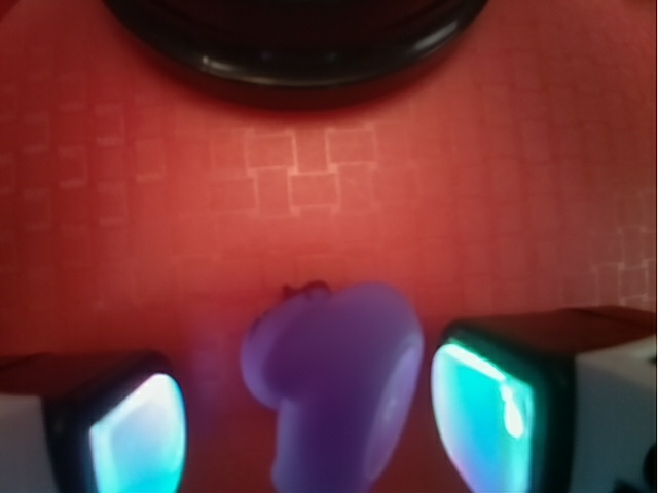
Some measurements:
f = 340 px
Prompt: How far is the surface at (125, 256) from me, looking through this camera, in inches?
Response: 2.8 in.

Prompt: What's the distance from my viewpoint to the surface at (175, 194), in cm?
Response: 7.1 cm.

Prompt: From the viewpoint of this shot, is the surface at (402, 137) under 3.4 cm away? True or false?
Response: False.

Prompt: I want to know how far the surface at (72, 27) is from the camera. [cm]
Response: 7.0 cm.

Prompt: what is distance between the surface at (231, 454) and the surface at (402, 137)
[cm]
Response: 7.9 cm.

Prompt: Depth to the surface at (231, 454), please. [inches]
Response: 2.8 in.

